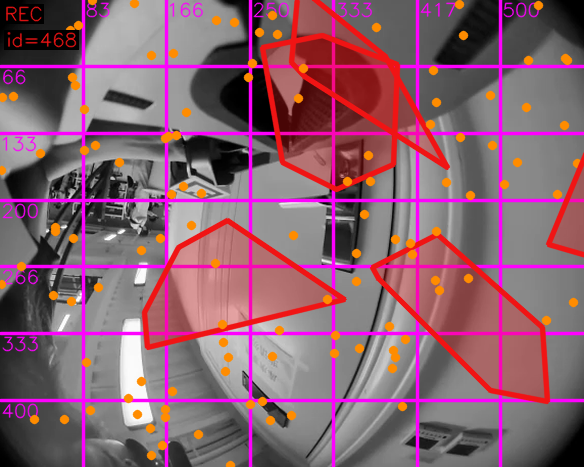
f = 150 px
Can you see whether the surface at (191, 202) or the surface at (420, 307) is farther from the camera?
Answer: The surface at (191, 202) is farther.
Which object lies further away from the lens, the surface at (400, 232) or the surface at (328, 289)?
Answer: The surface at (328, 289).
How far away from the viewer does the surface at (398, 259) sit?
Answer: It's about 21.5 cm away.
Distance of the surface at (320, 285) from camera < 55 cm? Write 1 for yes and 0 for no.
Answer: 1
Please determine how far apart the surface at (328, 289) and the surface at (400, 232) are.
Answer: It's about 17.4 cm.
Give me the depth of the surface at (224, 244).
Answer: Looks like 65.4 cm.
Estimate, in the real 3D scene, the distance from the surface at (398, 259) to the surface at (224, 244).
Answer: Straight line: 64.3 cm.
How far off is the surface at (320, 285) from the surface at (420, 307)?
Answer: I get 18.7 cm.
